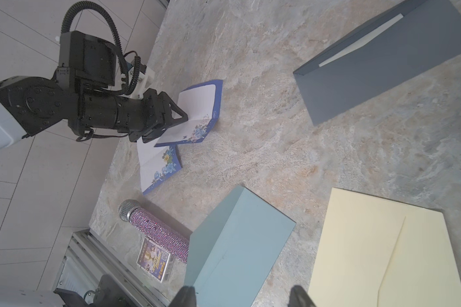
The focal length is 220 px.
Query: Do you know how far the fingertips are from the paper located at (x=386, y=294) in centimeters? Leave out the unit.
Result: 28.3
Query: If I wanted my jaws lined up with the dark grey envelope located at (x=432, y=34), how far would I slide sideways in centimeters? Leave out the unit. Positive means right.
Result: 27.3
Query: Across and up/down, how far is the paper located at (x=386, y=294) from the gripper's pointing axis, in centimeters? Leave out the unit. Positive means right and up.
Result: 18.6, -17.2
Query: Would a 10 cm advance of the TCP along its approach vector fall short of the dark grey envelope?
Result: Yes
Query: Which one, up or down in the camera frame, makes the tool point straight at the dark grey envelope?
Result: up
